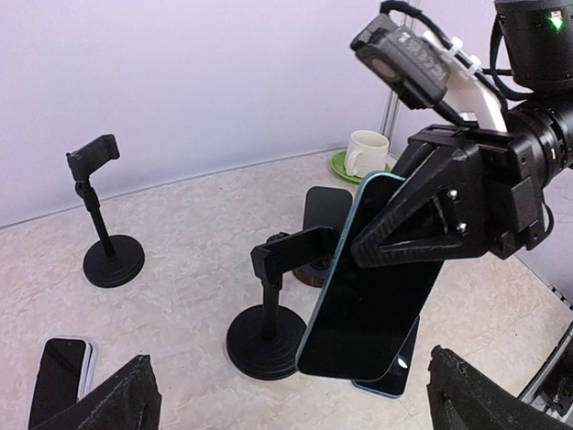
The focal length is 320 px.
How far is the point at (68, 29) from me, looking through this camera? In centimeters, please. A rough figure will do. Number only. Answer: 43
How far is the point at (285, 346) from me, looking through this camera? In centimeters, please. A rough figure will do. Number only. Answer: 39
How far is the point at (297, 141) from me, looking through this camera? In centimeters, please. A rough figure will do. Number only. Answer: 82
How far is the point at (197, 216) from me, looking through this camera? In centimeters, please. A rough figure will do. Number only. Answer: 61
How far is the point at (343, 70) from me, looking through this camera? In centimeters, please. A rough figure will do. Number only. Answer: 75
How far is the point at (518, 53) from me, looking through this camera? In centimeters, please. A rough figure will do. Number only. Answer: 15
